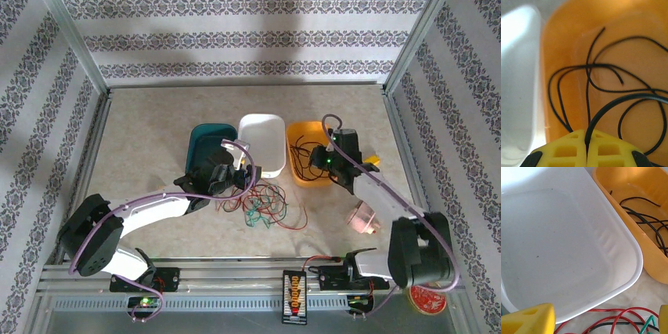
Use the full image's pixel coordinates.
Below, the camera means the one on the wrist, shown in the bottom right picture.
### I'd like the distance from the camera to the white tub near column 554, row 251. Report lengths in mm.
261 millimetres.

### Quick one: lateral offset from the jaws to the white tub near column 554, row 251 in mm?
Left 77 millimetres.

